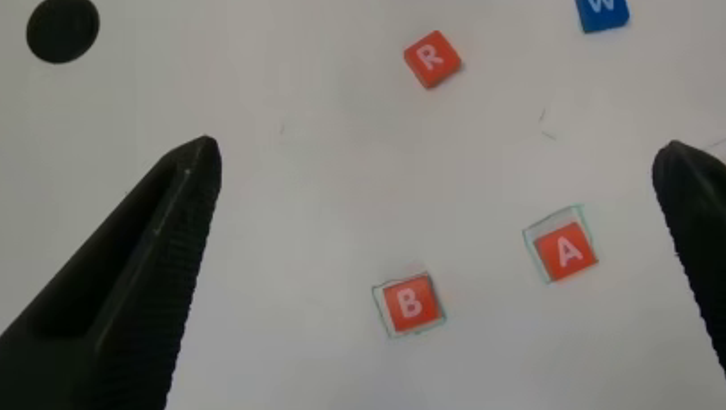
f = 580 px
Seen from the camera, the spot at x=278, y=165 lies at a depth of 0.416 meters.
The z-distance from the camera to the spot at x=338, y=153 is 0.413 meters.
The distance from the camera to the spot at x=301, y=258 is 0.404 meters.
